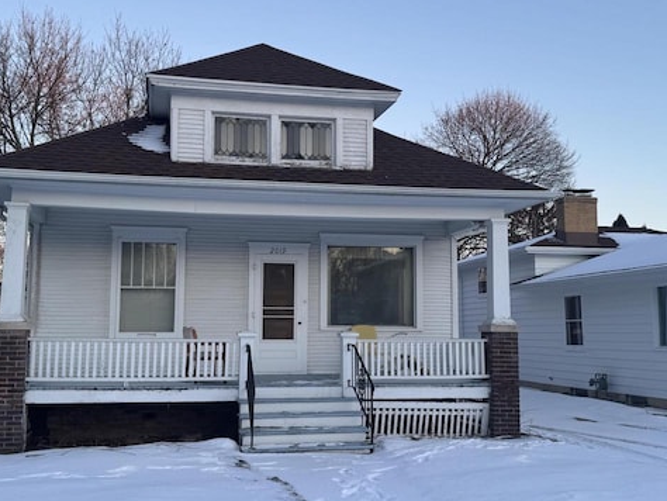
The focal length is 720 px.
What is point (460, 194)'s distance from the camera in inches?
433

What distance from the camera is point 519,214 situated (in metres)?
35.4

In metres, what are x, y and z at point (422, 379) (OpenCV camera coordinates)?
(1.36, 1.97, 11.03)

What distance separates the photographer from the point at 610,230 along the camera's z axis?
24216 millimetres

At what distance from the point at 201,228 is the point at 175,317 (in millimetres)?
1588

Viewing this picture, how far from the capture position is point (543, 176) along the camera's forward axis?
36039 millimetres

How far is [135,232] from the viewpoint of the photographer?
1195cm

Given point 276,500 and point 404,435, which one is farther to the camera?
point 404,435

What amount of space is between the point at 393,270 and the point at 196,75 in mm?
4909

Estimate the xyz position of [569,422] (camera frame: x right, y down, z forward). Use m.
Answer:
(4.14, 3.03, 12.80)

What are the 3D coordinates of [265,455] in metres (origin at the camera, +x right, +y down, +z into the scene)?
(-0.89, 2.67, 9.33)

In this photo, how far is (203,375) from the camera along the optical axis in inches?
413

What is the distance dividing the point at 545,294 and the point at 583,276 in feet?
9.35

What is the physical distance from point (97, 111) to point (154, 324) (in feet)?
59.5

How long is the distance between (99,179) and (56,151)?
3.92 ft

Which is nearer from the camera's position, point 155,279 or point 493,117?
point 155,279

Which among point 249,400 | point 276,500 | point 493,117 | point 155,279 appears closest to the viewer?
point 276,500

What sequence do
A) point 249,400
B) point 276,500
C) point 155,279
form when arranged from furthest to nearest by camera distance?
1. point 155,279
2. point 249,400
3. point 276,500

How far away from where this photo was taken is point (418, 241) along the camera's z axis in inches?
516

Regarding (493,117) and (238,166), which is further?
(493,117)

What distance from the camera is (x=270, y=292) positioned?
41.2 feet

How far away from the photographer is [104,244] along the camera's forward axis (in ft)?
39.1

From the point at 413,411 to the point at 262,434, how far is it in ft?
8.36
